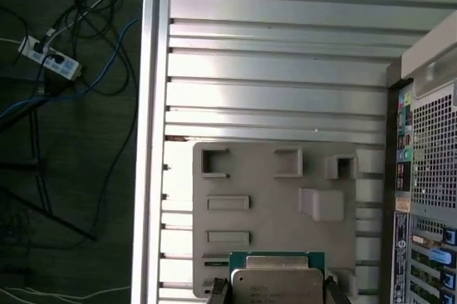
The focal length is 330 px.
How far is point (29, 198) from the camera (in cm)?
126.6
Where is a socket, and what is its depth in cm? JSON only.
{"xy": [69, 69], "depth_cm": 125.5}
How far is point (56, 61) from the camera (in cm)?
124.5
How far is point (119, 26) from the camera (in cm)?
128.0
